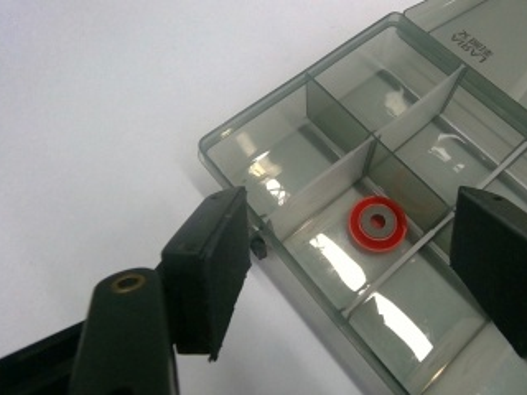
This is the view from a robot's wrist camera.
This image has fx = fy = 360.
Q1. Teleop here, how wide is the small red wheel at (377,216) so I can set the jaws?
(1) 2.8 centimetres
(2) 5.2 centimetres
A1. 1

